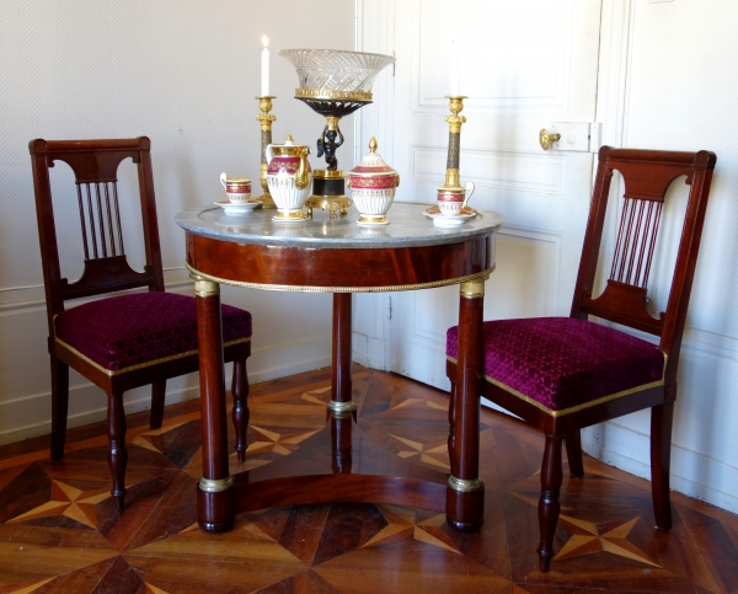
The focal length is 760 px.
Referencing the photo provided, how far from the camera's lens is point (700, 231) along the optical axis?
1939 millimetres

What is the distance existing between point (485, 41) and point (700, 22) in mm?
828

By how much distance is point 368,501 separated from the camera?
2.17 meters

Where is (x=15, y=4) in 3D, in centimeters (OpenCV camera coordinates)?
(-115, -95, 246)

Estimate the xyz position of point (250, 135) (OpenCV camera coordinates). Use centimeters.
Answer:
(-48, -65, 307)

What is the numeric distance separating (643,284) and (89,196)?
5.74 feet

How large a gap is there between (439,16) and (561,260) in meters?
1.08

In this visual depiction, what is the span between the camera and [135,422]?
2.81 meters

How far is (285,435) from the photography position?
2.70 metres

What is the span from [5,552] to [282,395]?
1.30m

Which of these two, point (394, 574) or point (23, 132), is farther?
point (23, 132)

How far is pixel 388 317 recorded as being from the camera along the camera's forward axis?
3.38 m

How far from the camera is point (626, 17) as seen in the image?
230 centimetres

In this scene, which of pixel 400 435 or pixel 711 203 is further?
pixel 400 435

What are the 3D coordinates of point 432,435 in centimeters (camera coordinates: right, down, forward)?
(23, 50, 272)

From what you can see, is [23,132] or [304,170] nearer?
[304,170]

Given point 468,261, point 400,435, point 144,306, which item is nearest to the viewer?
point 468,261

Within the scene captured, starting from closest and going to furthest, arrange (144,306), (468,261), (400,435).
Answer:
(468,261), (144,306), (400,435)

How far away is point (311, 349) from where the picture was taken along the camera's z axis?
11.2 feet

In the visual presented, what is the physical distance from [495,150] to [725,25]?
906 millimetres

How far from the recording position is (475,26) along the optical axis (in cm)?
279

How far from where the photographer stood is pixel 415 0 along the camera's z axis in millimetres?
3016

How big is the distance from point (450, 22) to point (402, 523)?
186 cm
